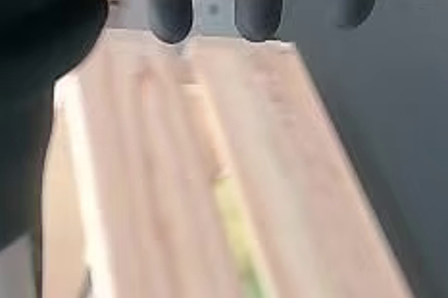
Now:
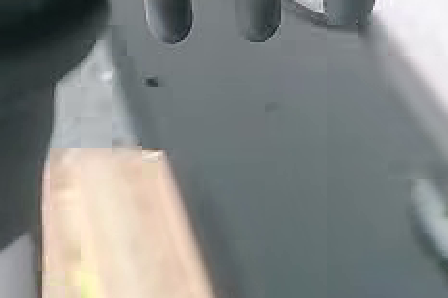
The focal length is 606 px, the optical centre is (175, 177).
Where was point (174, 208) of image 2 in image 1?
[312, 104]
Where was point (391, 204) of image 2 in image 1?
out of view
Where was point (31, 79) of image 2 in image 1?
on the gripper
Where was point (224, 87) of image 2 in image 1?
out of view
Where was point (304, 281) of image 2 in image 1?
out of view
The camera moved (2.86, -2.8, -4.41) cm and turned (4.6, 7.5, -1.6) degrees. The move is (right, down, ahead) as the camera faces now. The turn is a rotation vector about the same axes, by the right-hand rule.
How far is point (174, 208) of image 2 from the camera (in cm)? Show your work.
Same point in image 1: (312, 104)
Lens distortion: small
With the camera's turn undone = (312, 104) rotated by (-4.6, -7.5, 1.6) degrees = (231, 157)
Disparity in x = 231 - 174 = 57 px
Pixels from centre = 231 - 175 = 56 px
Depth = (focal length · move right - pixels from centre · move ahead) / disparity = (606 · 2.86 - 56 · (-4.41)) / 57 = (1733.16 - (-246.96)) / 57 = 1980.12 / 57 = 34.7 cm
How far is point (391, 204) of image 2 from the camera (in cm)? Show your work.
Same point in image 1: out of view, so can't triangulate
Depth by eye ≈ 53.2 cm
